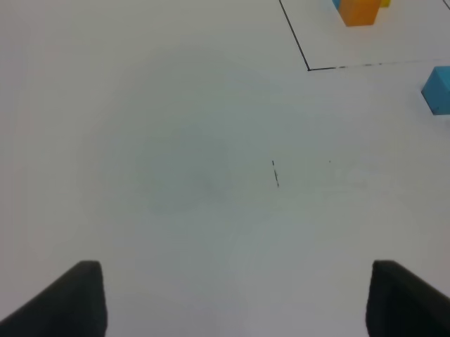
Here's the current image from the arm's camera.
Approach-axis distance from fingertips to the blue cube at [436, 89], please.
37.9cm
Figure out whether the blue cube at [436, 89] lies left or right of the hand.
right
